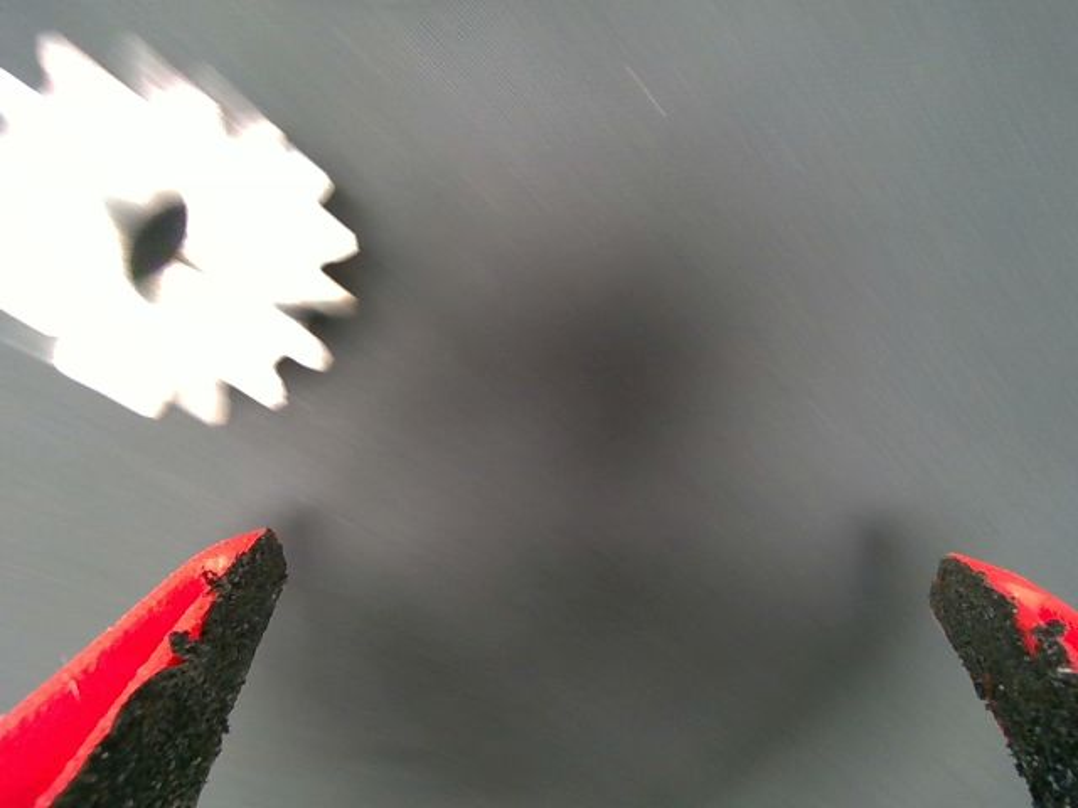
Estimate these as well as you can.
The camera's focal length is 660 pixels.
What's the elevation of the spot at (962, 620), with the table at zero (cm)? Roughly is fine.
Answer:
Approximately 3 cm
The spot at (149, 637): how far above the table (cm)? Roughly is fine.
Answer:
Approximately 4 cm
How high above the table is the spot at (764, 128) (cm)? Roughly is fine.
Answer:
Approximately 0 cm
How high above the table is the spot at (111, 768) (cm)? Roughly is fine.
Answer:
Approximately 5 cm
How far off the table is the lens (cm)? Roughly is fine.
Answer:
Approximately 11 cm
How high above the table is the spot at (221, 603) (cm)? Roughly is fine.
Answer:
Approximately 3 cm
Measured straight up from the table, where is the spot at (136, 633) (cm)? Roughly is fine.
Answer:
Approximately 4 cm
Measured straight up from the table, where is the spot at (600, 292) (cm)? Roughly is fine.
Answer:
Approximately 0 cm
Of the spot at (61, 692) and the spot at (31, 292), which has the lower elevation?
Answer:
The spot at (31, 292)
